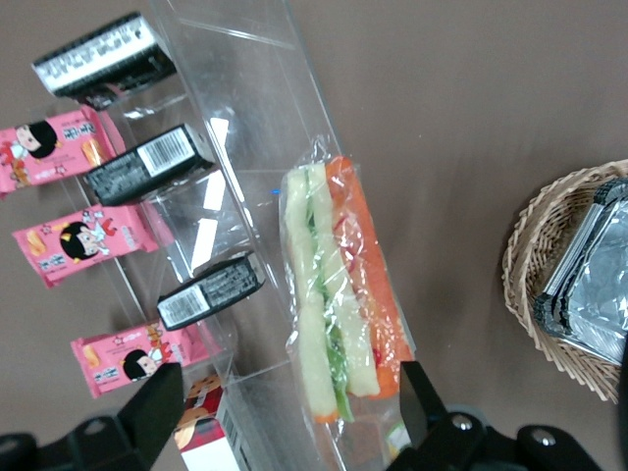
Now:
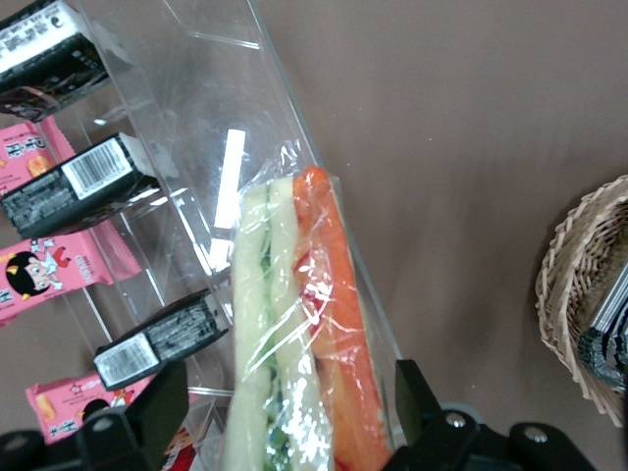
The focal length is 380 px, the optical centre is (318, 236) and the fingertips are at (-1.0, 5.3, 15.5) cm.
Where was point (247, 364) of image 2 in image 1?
[306, 291]
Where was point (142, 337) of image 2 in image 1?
[197, 287]
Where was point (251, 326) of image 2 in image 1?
[307, 267]
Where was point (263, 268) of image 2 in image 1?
[309, 228]
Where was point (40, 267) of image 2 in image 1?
[90, 235]
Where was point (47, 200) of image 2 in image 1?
[124, 176]
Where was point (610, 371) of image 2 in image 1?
[556, 326]
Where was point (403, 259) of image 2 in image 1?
[395, 237]
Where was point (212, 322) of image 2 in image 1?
[254, 276]
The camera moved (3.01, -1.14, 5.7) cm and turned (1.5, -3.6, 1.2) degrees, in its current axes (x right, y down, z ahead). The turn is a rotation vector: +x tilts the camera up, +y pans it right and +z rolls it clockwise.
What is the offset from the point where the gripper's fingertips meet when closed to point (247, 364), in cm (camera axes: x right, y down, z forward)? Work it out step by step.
In image 1: (306, 291)
Lens distortion: small
With the camera's turn undone = (306, 291) rotated by (-1.5, 3.6, -1.2) degrees = (331, 301)
Shift in x = 331 − 247 = 84 px
Pixels from centre = 331 − 318 = 13 px
Depth = (focal length × move right − pixels from centre × move ahead) ÷ shift = (380 × 3.01 − 13 × 5.7) ÷ 84 = (1143.8 − 74.1) ÷ 84 = 1069.7 ÷ 84 = 12.7 cm
Right of the camera = (x − centre x) × depth ÷ focal length = (247 − 318) × 12.7 ÷ 380 = -2.4 cm
Down from the camera = (y − centre y) × depth ÷ focal length = (364 − 236) × 12.7 ÷ 380 = 4.3 cm
From the fingertips = (right, down, depth) − fingertips = (-2.4, 4.3, 12.7) − (-1.0, 5.3, 15.5) = (-1.4, -1.0, -2.8) cm
Is that point where the fingertips would close? maybe
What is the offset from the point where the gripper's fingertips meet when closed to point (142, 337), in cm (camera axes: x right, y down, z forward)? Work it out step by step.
In image 1: (197, 287)
Lens distortion: small
With the camera's turn undone = (197, 287) rotated by (-1.5, 3.6, -1.2) degrees = (224, 298)
Shift in x = 224 − 142 = 82 px
Pixels from centre = 224 − 318 = -94 px
Depth = (focal length × move right − pixels from centre × move ahead) ÷ shift = (380 × 3.01 − (-94) × 5.7) ÷ 82 = (1143.8 − (-535.8)) ÷ 82 = 1679.6 ÷ 82 = 20.5 cm
Right of the camera = (x − centre x) × depth ÷ focal length = (142 − 318) × 20.5 ÷ 380 = -9.5 cm
Down from the camera = (y − centre y) × depth ÷ focal length = (337 − 236) × 20.5 ÷ 380 = 5.4 cm
From the fingertips = (right, down, depth) − fingertips = (-9.5, 5.4, 20.5) − (-1.0, 5.3, 15.5) = (-8.5, 0.1, 5.0) cm
Is that point where the fingertips would close? no
